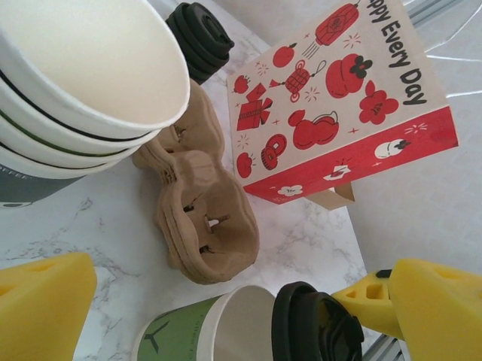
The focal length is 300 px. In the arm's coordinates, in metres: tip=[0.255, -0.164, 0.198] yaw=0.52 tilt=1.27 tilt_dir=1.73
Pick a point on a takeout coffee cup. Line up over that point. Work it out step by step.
Takeout coffee cup: at (184, 331)
Going straight down, the gripper lands at: (36, 321)
Gap right in the image ≈ 0.071 m
Gap up in the image ≈ -0.004 m
Image right, in the arm's axes = (cos(yaw), sin(yaw)) = (cos(0.52), sin(0.52)) = (0.868, 0.497)
Image up, in the arm's axes = (-sin(yaw), cos(yaw)) = (-0.497, 0.868)
Move = gap right * image right + gap up * image up = 0.071 * (0.868, 0.497) + (-0.004) * (-0.497, 0.868) = (0.064, 0.032) m
Target = tip + move = (0.255, -0.164) + (0.064, 0.032) = (0.319, -0.132) m
Distance to move = sqrt(0.064^2 + 0.032^2) = 0.072 m
Lined up already (within 0.02 m)? 0.072 >= 0.02, so no
